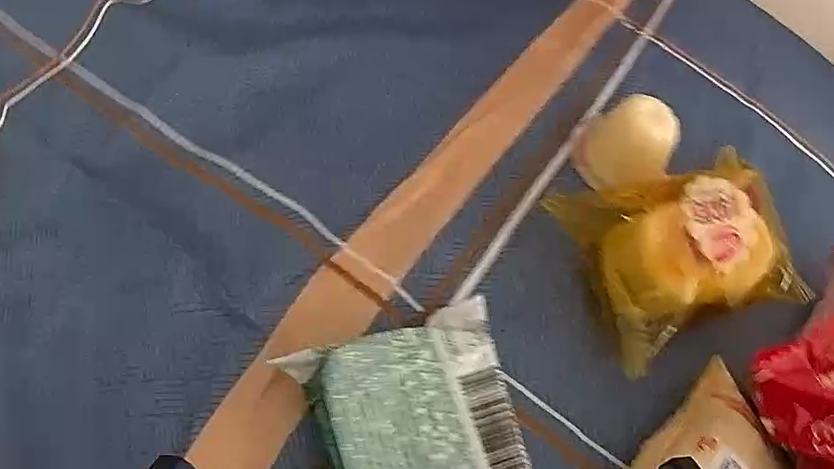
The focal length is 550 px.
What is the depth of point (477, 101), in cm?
22.8
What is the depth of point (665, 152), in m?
0.196
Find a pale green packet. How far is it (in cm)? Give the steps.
Location: (417, 419)
Edges: (332, 461), (511, 405)
Size in pixels = √((511 − 332)² + (461 − 405)²) = 188 px
True size ≈ 5.3 cm
Distance from the camera = focal length × true size / size in pixels = 550 × 5.3 / 188 = 15.5 cm
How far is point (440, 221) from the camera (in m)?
0.201
